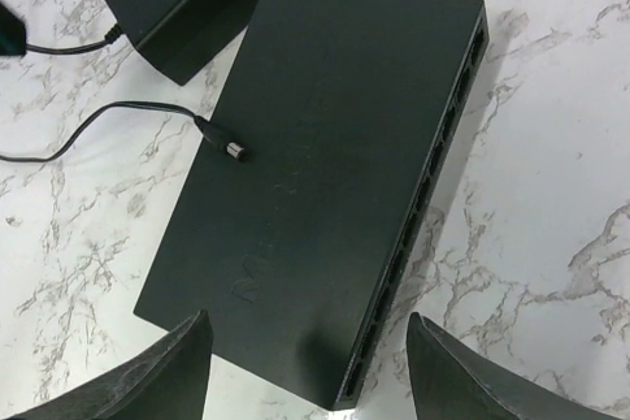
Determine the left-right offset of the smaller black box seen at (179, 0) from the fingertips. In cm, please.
5.9 cm left.
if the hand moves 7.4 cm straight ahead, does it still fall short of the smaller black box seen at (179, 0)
Yes.
